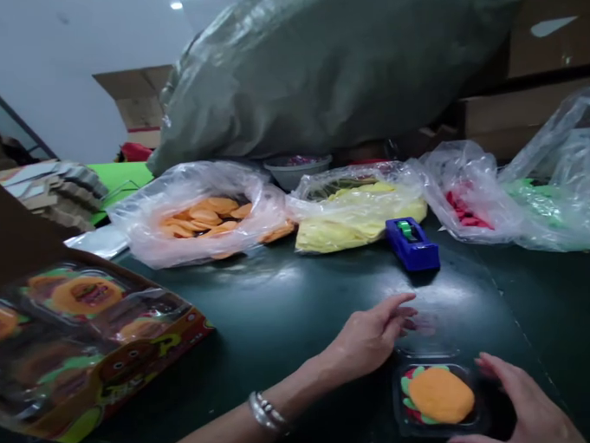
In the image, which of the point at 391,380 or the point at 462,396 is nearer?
the point at 462,396

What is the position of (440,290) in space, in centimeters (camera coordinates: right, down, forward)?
(23.5, 14.6, 39.5)

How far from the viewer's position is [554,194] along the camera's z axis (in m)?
0.433

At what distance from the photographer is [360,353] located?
239 millimetres

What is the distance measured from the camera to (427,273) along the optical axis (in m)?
0.456

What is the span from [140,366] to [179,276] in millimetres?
332

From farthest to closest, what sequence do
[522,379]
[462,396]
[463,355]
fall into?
[463,355]
[462,396]
[522,379]

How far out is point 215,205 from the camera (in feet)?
2.875

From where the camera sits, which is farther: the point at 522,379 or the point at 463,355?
the point at 463,355

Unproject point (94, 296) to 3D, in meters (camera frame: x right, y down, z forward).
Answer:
(-0.241, 0.127, 0.389)

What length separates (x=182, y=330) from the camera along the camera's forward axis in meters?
0.386

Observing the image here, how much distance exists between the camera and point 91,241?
2.871 ft

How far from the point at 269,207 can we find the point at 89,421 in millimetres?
520

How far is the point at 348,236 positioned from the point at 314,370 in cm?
37.8

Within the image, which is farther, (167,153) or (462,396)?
(167,153)

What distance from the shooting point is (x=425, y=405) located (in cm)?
20.7

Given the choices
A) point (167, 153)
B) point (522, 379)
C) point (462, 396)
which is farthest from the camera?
point (167, 153)

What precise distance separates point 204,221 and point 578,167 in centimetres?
84.0

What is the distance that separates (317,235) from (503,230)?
1.192 feet

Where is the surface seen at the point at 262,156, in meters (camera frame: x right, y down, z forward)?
(-0.096, -0.286, 1.057)

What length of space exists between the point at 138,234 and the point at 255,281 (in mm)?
260

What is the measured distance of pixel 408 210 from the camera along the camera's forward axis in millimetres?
601

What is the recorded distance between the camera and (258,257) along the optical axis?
2.165 feet
